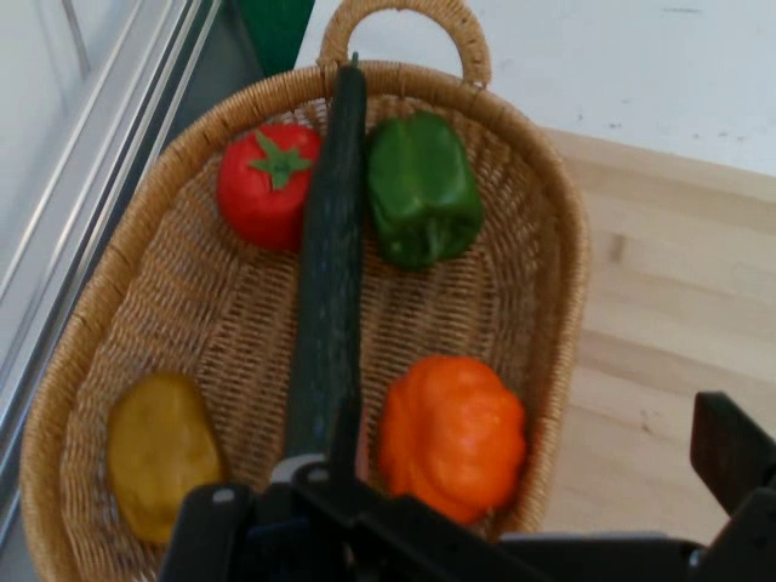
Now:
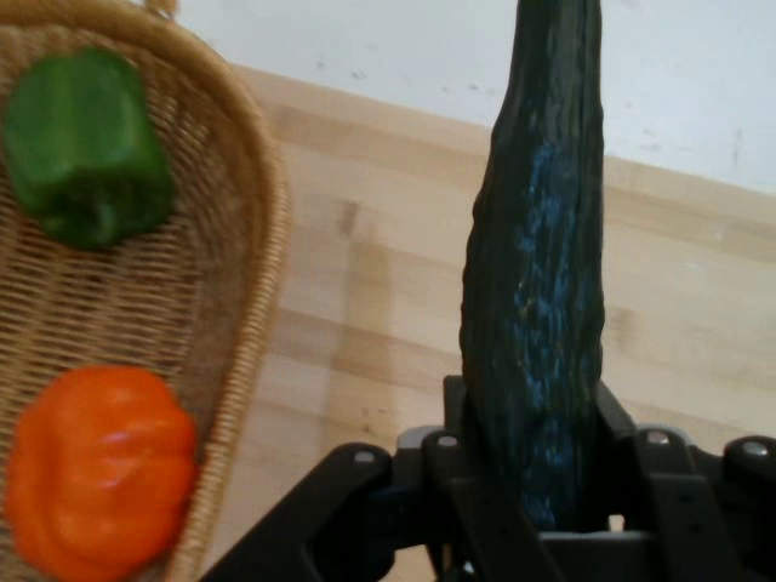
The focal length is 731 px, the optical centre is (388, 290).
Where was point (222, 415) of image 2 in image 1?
[551, 397]
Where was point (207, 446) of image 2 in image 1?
[543, 420]
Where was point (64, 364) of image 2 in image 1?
[397, 358]
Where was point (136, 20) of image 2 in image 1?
[457, 89]
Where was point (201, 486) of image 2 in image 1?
[542, 449]
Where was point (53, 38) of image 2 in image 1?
[384, 104]
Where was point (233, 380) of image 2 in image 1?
[557, 370]
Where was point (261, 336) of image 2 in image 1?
[575, 338]
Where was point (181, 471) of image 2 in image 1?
[518, 438]
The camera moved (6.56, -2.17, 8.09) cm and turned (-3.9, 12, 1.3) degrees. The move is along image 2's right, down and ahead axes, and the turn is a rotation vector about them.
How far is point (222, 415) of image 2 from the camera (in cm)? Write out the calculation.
Match in image 1: (551, 397)
Lens distortion: small
Without the rotation = (551, 397) rotated by (3.9, -12, -1.3) degrees = (396, 343)
Parallax in x = 396 − 222 = 174 px
Pixels from centre = 396 − 388 = 8 px
Depth = (focal length × move right − pixels from centre × move ahead) ÷ parallax = (731 × 6.56 − 8 × 8.09) ÷ 174 = (4795.36 − 64.72) ÷ 174 = 4730.64 ÷ 174 = 27.2 cm
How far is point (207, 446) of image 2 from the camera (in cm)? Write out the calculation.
Match in image 1: (543, 420)
Lens distortion: small
Without the rotation = (543, 420) rotated by (3.9, -12, -1.3) degrees = (389, 365)
Parallax in x = 389 − 207 = 182 px
Pixels from centre = 389 − 388 = 1 px
Depth = (focal length × move right − pixels from centre × move ahead) ÷ parallax = (731 × 6.56 − 1 × 8.09) ÷ 182 = (4795.36 − 8.09) ÷ 182 = 4787.27 ÷ 182 = 26.3 cm
